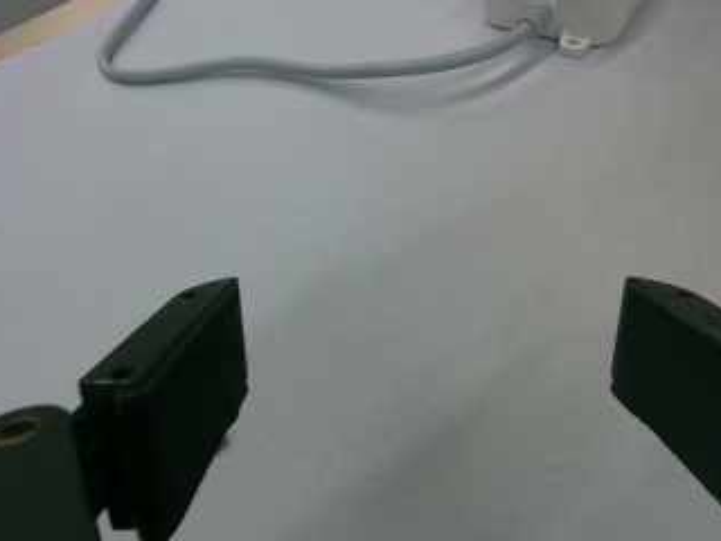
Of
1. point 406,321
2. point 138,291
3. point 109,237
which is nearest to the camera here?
point 406,321

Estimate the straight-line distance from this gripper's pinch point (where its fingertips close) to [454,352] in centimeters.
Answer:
5.9

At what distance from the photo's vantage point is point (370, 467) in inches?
5.97

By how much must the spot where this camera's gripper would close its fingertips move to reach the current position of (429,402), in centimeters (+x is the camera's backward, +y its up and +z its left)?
(-4.6, -3.5, -0.5)

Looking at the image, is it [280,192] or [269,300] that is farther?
[280,192]

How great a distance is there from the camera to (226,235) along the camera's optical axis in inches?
8.50

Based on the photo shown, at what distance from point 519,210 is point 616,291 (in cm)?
4.9

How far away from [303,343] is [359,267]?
3.7 cm

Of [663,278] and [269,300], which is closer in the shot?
[663,278]

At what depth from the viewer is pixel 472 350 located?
165 millimetres

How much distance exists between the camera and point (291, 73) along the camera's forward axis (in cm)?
26.8

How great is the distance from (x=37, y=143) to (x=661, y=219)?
317 mm

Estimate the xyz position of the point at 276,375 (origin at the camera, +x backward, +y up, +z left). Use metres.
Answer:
(-0.175, -0.037, 0.030)

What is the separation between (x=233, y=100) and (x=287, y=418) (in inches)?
7.09

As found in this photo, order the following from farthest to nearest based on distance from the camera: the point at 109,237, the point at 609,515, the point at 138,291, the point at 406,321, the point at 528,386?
the point at 109,237
the point at 138,291
the point at 406,321
the point at 528,386
the point at 609,515

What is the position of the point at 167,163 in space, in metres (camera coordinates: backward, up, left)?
(-0.250, 0.053, 0.096)

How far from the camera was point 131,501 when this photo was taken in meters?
0.069

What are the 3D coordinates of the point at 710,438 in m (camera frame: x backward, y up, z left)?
(-0.073, -0.026, -0.055)

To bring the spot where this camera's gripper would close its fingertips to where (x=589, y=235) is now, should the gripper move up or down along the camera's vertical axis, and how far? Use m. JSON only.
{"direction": "up", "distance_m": 0.021}

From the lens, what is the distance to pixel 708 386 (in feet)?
0.239

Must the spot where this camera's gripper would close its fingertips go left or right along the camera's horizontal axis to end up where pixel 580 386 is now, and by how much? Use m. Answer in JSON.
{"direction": "right", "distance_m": 0.053}

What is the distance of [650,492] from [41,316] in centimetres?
23.3

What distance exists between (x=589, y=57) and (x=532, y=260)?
122 millimetres

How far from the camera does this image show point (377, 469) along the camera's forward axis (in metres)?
0.151

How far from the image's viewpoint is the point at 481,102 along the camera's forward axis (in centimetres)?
22.9

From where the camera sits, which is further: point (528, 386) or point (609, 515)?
point (528, 386)

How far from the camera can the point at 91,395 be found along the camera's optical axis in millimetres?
66
